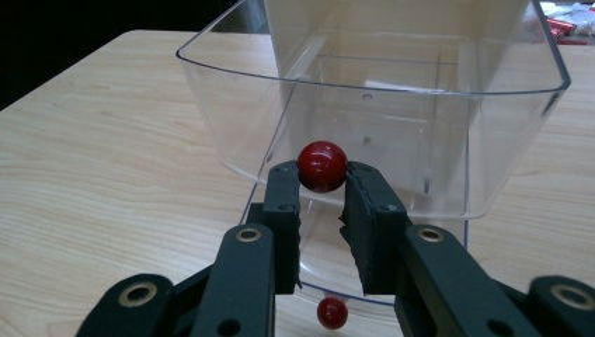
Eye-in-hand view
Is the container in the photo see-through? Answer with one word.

Yes

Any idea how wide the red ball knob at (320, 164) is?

The red ball knob at (320, 164) is roughly 1.7 centimetres across.

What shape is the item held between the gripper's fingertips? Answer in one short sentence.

It is round, like a ball.

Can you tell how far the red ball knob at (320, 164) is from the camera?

The red ball knob at (320, 164) is at a depth of 10.1 centimetres.

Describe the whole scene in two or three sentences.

A black two-fingered gripper holds a shiny red ball in front of a clear plastic container on a light wood-grain surface. A smaller-looking red ball shape is visible below, near the bottom of the picture. Some red and white clutter shows in the top right corner.

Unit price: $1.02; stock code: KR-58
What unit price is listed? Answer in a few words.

$1.02

